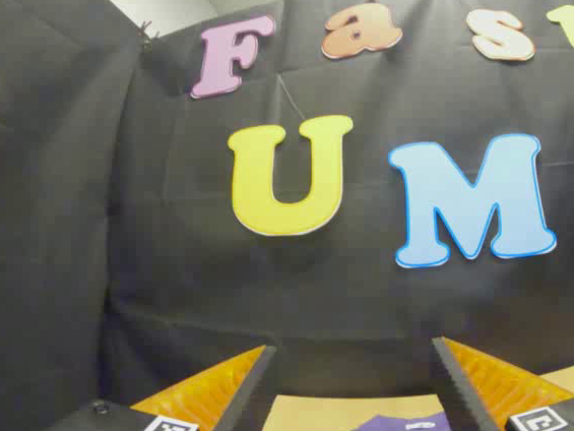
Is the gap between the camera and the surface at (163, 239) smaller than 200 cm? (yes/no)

Yes.

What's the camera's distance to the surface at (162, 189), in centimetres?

96.3 cm.

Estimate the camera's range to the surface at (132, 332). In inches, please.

36.2 in.

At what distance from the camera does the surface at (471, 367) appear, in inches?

4.2 in.

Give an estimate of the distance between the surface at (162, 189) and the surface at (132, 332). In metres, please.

0.535 m.

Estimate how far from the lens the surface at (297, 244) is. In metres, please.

0.778 m.

